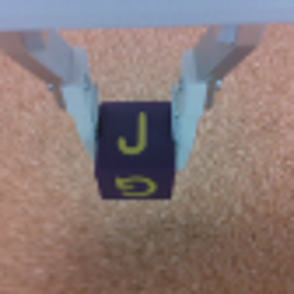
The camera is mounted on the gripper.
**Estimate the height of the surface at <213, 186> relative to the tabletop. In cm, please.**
0.0

